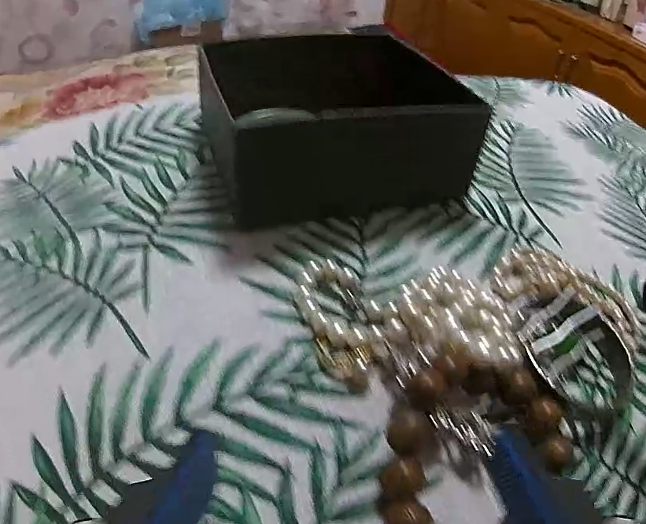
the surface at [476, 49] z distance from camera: 1683 mm
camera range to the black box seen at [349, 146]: 206 mm
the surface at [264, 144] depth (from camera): 192 mm
